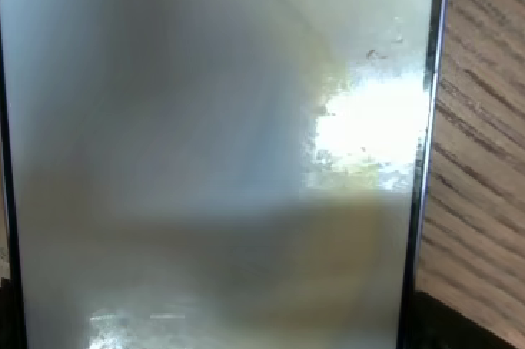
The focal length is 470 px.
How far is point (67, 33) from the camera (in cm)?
7.5
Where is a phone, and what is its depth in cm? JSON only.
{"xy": [218, 16], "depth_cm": 7.4}
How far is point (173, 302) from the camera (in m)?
0.09
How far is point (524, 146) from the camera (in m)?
0.09
